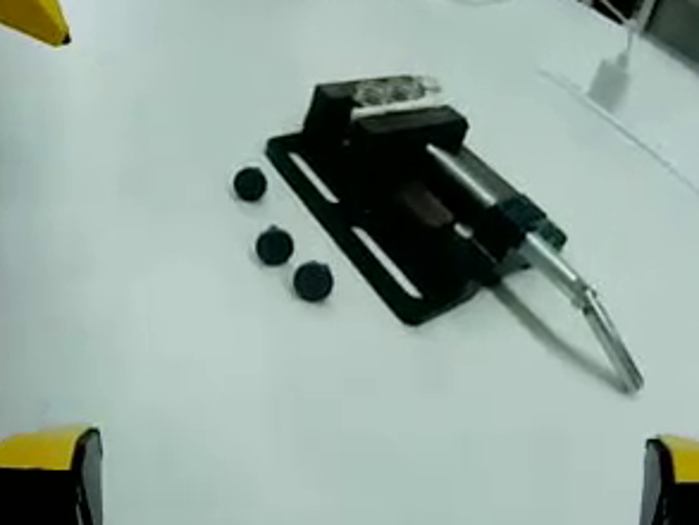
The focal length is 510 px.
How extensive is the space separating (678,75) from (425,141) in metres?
0.813

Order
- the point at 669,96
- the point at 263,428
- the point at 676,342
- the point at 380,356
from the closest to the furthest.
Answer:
the point at 263,428
the point at 380,356
the point at 676,342
the point at 669,96

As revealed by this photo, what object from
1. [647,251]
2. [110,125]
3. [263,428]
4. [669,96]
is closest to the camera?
[263,428]

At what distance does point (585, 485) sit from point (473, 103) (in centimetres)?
33.7

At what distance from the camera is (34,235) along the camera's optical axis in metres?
0.220

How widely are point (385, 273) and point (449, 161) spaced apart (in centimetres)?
7.5

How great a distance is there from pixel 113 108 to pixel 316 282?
0.198 m

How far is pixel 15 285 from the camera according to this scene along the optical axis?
19.8 centimetres

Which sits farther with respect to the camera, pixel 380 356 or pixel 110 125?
pixel 110 125

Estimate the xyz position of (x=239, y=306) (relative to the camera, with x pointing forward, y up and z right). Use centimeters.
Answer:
(22.4, -2.0, -4.9)

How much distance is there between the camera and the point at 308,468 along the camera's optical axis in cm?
17.9

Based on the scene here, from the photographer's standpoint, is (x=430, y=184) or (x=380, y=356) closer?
(x=380, y=356)

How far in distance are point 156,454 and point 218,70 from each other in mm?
305

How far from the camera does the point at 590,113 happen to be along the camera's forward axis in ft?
1.599

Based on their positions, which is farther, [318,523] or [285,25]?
[285,25]

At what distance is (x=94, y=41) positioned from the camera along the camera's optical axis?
369 millimetres

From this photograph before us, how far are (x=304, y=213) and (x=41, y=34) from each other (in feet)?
0.540

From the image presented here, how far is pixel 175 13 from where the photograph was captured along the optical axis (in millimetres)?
441

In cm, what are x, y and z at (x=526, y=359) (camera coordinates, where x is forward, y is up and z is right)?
(23.7, -4.9, 8.6)

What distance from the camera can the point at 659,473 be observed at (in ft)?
0.290

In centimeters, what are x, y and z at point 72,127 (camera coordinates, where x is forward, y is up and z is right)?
(28.3, 8.1, -17.9)

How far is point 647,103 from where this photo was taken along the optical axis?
1.883 ft

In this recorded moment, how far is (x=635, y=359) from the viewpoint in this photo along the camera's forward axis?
249 millimetres
